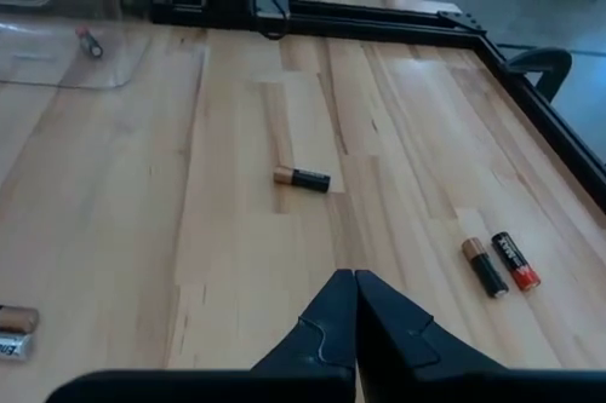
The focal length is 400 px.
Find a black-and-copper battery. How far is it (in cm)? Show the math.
Location: (475, 254)
Edges: (467, 239), (500, 295)
Apparent size = sqrt((500 - 467)^2 + (295 - 239)^2) = 65 px
Physical size: about 5.0 cm
Distance from the camera = focal length * physical size / apparent size = 400 * 5.0 / 65 = 30.8 cm
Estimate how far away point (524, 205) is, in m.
0.364
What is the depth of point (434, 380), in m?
0.052
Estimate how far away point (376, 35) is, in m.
0.556
